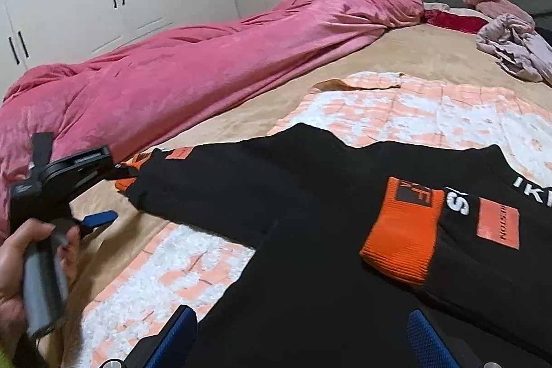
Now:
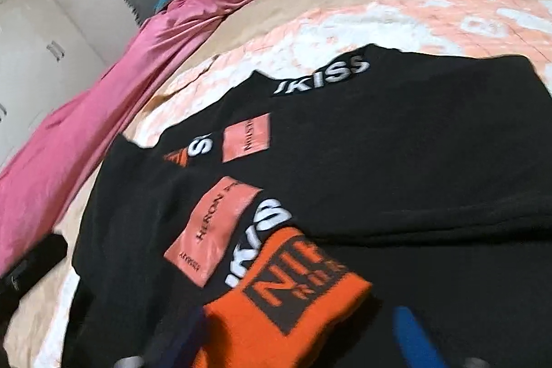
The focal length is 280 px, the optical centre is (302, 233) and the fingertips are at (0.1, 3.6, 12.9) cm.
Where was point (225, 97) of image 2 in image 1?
[466, 154]
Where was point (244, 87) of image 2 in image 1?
[487, 156]
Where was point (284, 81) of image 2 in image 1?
[520, 177]
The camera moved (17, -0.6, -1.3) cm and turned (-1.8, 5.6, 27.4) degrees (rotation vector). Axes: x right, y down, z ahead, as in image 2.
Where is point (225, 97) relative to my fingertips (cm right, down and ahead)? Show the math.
Same point in image 1: (466, 154)
Lens distortion: too large to triangulate
Depth by eye ≈ 26.8 cm
Right of the camera ≈ -8.4 cm
Down from the camera ≈ -14.7 cm
From the fingertips = (right, down, depth) - fingertips = (-8.4, -14.7, 26.8) - (0.1, 3.6, 12.9) = (-8.5, -18.3, 13.9) cm
Would closing now pinch that exact spot? no
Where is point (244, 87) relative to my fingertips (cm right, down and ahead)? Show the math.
Same point in image 1: (487, 156)
Lens distortion: too large to triangulate
Depth by eye ≈ 26.3 cm
Right of the camera ≈ -6.2 cm
Down from the camera ≈ -15.5 cm
From the fingertips = (right, down, depth) - fingertips = (-6.2, -15.5, 26.3) - (0.1, 3.6, 12.9) = (-6.3, -19.1, 13.4) cm
Would closing now pinch that exact spot? no
